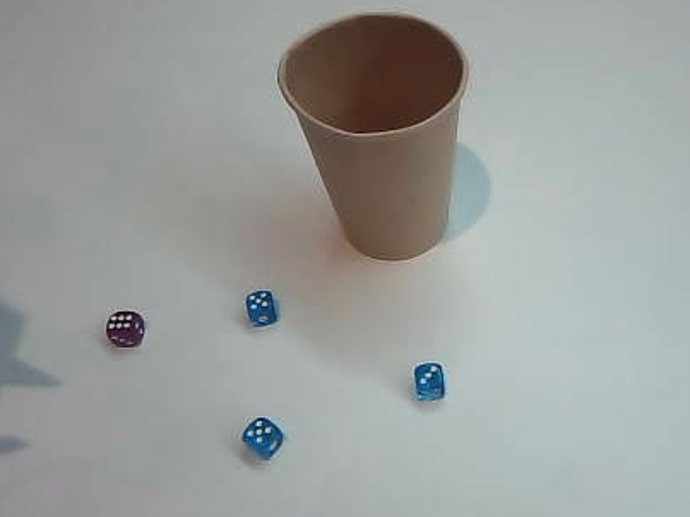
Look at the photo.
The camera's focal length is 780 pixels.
- The blue dice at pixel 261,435 is fixed in place; which horizontal direction should the tiny purple die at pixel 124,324 be shifted to reach it?
= right
- Toward the cup at pixel 372,84, how far does the tiny purple die at pixel 124,324 need to go in each camera direction: left/right, up/down, forward/back? Answer in cm. No need to be exact.
= right 11; up 11; forward 2
- Going by the picture alone, is the cup up or down from the blue dice? One word.
= up
